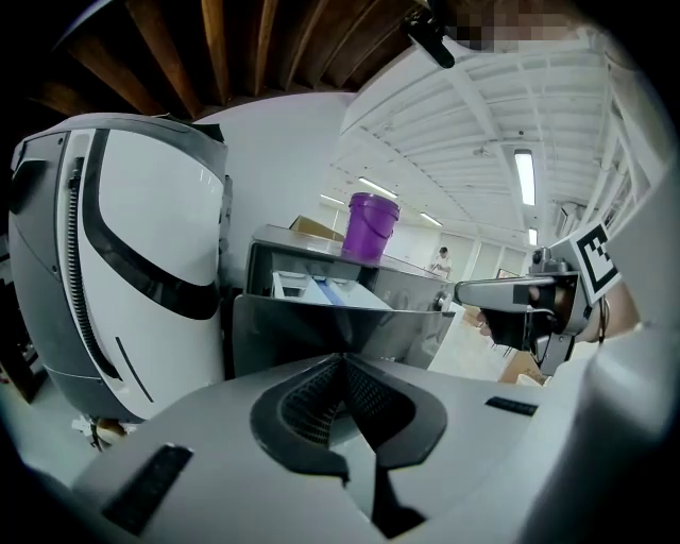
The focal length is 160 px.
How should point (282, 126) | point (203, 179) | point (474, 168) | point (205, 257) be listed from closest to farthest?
1. point (203, 179)
2. point (205, 257)
3. point (282, 126)
4. point (474, 168)

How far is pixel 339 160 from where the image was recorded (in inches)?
134.36

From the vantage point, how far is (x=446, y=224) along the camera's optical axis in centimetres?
498.0

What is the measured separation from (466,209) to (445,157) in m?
2.252

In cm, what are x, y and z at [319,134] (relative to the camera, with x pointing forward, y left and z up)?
(136.1, 21.7, 143.1)

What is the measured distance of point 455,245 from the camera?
204.45 inches

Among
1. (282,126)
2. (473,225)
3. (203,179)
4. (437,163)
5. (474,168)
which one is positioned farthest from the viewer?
(473,225)

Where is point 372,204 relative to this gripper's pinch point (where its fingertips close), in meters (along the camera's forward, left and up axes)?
(0.329, -0.085, 0.248)

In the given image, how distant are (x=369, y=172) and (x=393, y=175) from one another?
63.3 cm

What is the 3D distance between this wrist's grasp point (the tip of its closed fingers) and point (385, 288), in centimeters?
20.0

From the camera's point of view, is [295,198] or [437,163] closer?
[295,198]

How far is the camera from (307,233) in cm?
117.7

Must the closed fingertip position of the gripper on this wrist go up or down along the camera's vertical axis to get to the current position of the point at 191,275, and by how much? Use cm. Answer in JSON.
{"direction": "up", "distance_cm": 4.4}

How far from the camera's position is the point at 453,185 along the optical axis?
272.4cm

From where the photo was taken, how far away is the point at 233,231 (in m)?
1.356

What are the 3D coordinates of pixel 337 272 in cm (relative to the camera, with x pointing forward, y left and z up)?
(27.7, 0.5, -0.1)

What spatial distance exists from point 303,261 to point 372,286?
0.421ft

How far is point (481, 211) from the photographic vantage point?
3.127 m

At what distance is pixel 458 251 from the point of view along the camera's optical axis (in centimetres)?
509.1

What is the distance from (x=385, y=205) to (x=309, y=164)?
143.6 cm

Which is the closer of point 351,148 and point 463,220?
point 351,148

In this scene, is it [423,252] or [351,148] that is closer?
[351,148]

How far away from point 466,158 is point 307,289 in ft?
9.979

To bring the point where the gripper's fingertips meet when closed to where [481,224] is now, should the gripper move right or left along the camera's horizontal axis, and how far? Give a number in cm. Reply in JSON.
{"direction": "right", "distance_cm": 415.4}

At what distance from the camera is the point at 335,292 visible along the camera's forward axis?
258mm

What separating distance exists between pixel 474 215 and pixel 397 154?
2.903 meters

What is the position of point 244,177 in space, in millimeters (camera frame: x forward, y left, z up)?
(1213, 866, 855)
